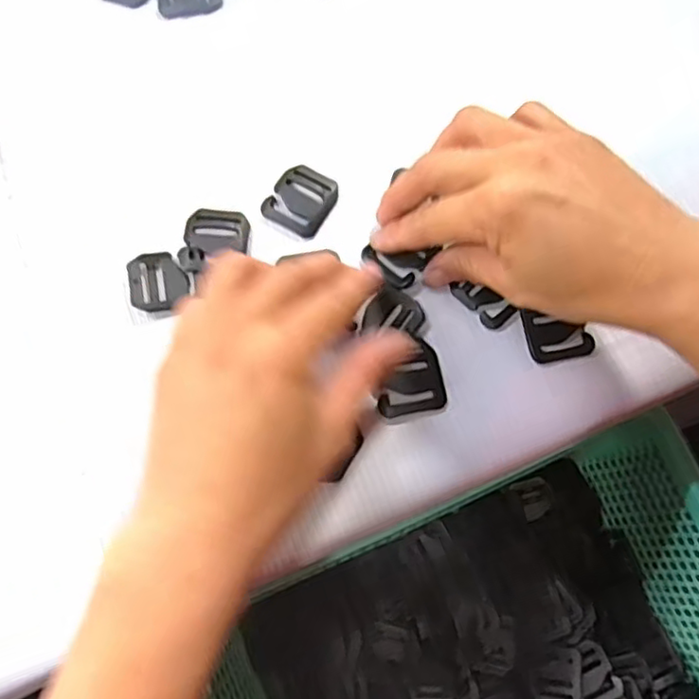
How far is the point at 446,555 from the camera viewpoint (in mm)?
413

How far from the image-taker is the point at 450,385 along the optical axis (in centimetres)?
29.4

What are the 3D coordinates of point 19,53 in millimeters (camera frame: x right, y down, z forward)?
(-179, -161, 355)

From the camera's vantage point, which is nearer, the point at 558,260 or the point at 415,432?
the point at 558,260

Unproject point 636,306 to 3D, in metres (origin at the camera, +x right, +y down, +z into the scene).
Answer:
(0.104, -0.016, 0.228)

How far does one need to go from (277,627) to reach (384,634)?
6.9 cm

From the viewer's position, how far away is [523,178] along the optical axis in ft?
0.768

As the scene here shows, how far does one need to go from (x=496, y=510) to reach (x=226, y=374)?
0.888 ft

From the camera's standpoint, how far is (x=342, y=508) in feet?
0.911

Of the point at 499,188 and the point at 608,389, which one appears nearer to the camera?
the point at 499,188

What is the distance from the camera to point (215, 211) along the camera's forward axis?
0.319 meters

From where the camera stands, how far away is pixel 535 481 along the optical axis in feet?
1.407

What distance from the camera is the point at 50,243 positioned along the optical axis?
32.2 cm

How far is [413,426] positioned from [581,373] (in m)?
0.082

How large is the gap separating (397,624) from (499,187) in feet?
0.954

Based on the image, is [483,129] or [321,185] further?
[321,185]

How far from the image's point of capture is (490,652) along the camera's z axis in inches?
15.65

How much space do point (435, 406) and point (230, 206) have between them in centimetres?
14.2

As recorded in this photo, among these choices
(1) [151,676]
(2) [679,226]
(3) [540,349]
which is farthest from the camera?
(3) [540,349]

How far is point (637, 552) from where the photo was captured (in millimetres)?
415

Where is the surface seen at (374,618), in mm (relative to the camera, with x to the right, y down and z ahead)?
(16, 169, 407)

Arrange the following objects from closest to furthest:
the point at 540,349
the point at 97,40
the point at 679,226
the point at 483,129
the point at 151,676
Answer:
1. the point at 151,676
2. the point at 679,226
3. the point at 483,129
4. the point at 540,349
5. the point at 97,40

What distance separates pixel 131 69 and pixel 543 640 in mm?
414
